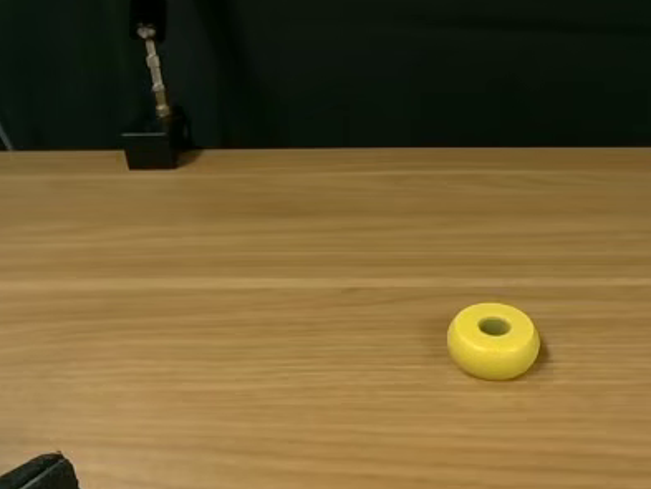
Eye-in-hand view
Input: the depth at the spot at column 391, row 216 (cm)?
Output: Its depth is about 49.6cm.
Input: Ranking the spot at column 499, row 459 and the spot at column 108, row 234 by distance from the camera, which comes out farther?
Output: The spot at column 108, row 234 is further.
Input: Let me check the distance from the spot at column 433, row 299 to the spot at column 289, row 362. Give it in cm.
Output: It's about 10.1cm.
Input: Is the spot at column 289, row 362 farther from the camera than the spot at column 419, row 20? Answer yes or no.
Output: No
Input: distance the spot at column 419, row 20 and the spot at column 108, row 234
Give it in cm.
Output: About 36.7cm.
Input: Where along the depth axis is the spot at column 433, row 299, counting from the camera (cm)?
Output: Somewhere near 39.9cm.
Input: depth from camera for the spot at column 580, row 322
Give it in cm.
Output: I'd say 36.8cm.
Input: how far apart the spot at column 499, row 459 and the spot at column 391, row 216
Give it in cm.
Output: It comes to 24.4cm.
